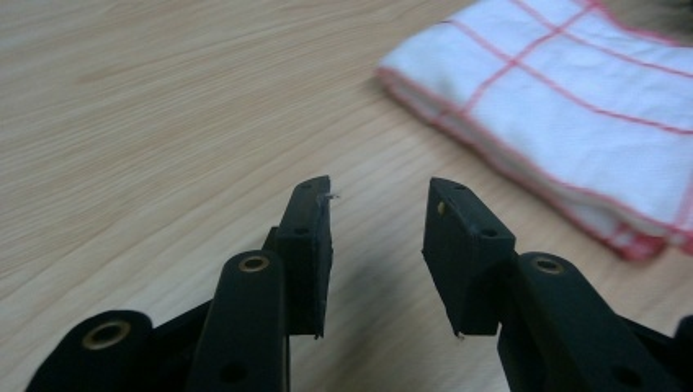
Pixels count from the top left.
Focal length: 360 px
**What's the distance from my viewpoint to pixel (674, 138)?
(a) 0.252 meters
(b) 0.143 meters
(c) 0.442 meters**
(b) 0.143 meters

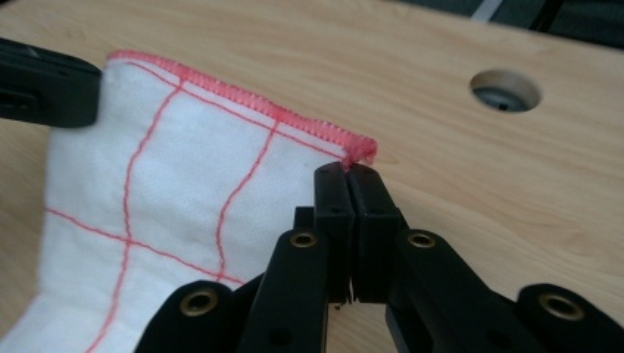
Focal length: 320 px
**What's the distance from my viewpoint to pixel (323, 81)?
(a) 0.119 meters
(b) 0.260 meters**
(b) 0.260 meters

